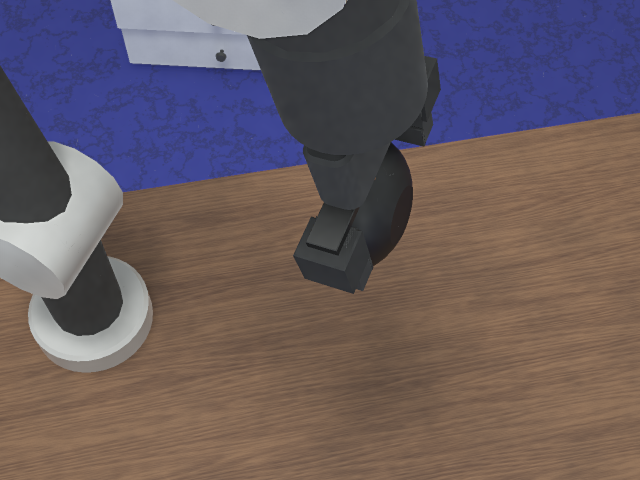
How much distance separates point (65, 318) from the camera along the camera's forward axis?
799 millimetres

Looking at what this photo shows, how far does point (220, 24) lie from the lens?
30.2cm

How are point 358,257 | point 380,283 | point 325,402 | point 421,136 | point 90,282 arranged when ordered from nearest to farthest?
point 358,257, point 421,136, point 90,282, point 325,402, point 380,283

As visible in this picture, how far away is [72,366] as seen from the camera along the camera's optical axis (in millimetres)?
831

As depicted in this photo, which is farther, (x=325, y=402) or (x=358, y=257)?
(x=325, y=402)

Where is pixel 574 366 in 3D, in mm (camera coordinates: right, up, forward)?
(253, -126, 852)

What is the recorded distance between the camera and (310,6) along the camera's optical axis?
278 mm

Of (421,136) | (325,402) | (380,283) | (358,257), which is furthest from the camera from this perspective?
(380,283)

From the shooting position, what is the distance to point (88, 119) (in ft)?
7.144

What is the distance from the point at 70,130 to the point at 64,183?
156.1 centimetres

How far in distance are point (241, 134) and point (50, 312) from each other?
1379 millimetres

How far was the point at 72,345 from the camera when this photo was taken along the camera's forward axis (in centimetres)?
82.3

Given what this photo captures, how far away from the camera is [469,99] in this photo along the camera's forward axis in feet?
7.286

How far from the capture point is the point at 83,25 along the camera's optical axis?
2.354 meters

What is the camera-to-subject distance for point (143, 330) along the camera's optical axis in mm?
847

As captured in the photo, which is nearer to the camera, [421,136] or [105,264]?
[421,136]

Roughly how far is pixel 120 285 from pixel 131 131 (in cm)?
136.7

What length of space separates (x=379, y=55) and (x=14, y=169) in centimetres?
37.4

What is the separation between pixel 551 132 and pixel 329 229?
0.647 meters

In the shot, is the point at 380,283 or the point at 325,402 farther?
the point at 380,283

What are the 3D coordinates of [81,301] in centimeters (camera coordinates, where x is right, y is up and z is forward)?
(-21.6, -5.6, 77.4)

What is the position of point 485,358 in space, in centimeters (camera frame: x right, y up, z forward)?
(16.6, -11.9, 85.6)

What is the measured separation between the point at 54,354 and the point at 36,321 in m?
0.040
